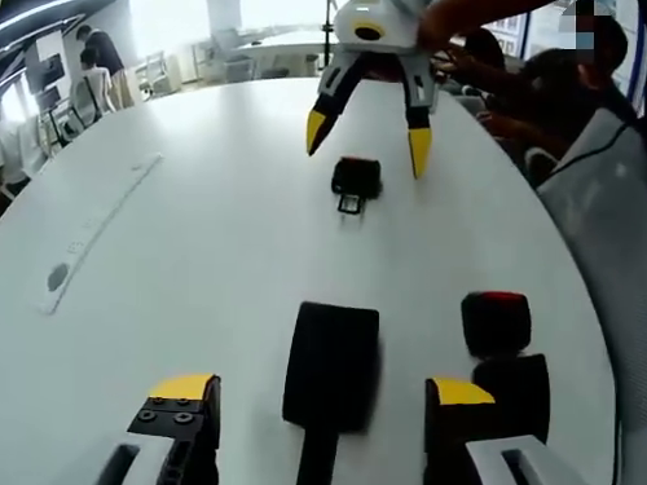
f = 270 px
point <198, 76> range from camera ... 313.6 cm
point <97, 167> z distance from camera ... 37.0 cm
depth at point <522, 76> ... 68.9 cm
